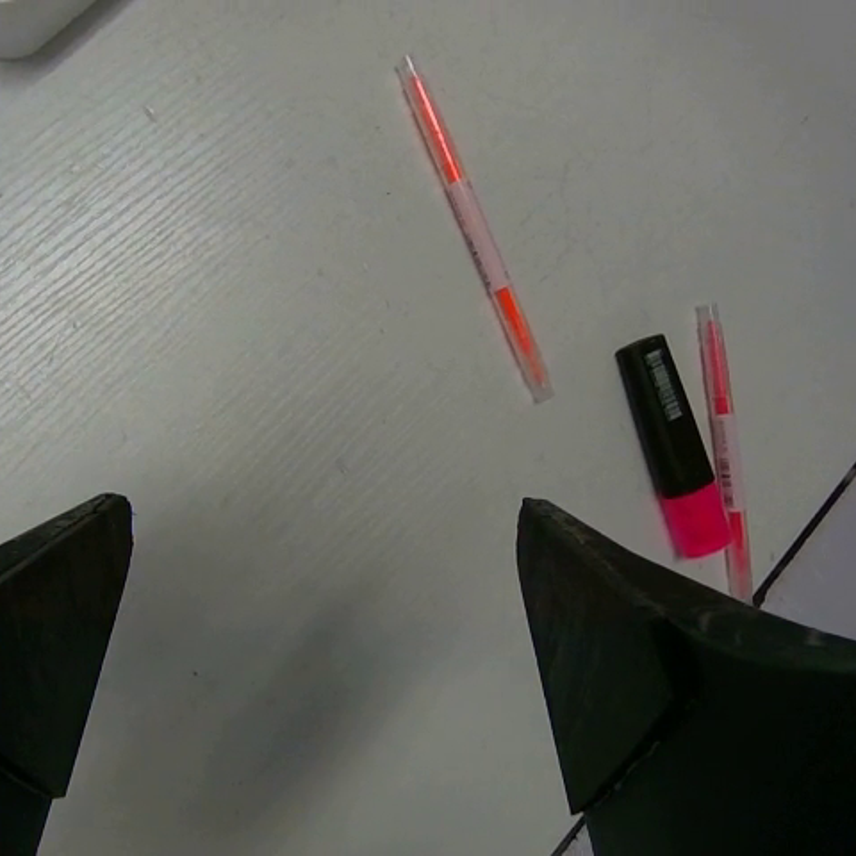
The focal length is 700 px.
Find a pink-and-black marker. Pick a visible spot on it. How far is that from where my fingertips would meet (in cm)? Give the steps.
Where the fingertips would meet: at (319, 513), depth ≈ 14.9 cm
Pink-and-black marker: at (685, 482), depth ≈ 32.0 cm
Forward = object depth - fingertip depth = 32.0 - 14.9 = 17.1 cm
Right of the fingertips ≈ 16.2 cm
Down from the fingertips ≈ 0.5 cm
Straight-line distance = √(forward² + right² + down²) = √(17.1² + 16.2² + 0.5²) = 23.6 cm
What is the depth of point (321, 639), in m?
0.284
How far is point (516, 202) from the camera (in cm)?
30.4
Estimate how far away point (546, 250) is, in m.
0.310
